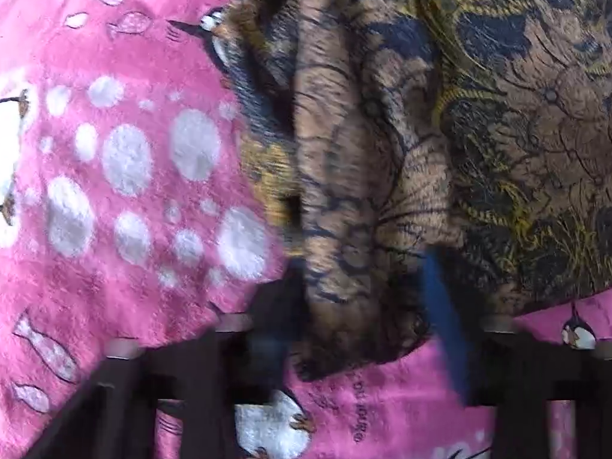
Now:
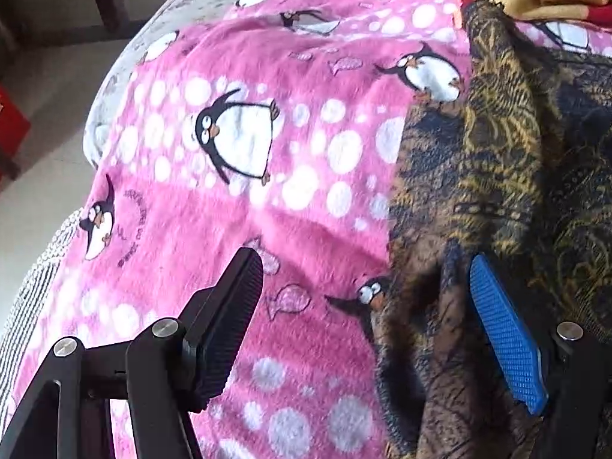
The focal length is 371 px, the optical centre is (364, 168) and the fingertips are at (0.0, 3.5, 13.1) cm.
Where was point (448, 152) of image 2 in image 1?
out of view
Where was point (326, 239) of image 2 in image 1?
out of view
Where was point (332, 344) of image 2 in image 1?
[173, 58]
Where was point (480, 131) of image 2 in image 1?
out of view
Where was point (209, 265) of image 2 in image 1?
[51, 16]
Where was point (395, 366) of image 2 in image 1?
[248, 58]
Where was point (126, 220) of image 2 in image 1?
out of view
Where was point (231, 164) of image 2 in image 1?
out of view
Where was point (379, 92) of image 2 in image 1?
out of view
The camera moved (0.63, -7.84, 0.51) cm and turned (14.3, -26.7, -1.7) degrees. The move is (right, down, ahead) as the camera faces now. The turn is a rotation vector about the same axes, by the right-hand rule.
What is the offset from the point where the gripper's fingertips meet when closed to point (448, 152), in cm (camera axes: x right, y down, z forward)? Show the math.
In image 1: out of view, so can't triangulate
Depth by eye ≈ 14.3 cm
Right of the camera = (x - centre x) * depth / focal length = (448 - 364) * 14.3 / 371 = 3.2 cm
Down from the camera = (y - centre y) * depth / focal length = (152 - 168) * 14.3 / 371 = -0.6 cm
Offset = (right, down, depth) - fingertips = (3.2, -0.6, 14.3) - (0.0, 3.5, 13.1) = (3.2, -4.1, 1.2) cm
Between the fingers? no
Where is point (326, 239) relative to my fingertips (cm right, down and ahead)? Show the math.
In image 1: out of view, so can't triangulate
Depth by eye ≈ 16.5 cm
Right of the camera = (x - centre x) * depth / focal length = (326 - 364) * 16.5 / 371 = -1.7 cm
Down from the camera = (y - centre y) * depth / focal length = (239 - 168) * 16.5 / 371 = 3.2 cm
Offset = (right, down, depth) - fingertips = (-1.7, 3.2, 16.5) - (0.0, 3.5, 13.1) = (-1.7, -0.3, 3.4) cm
Between the fingers? no
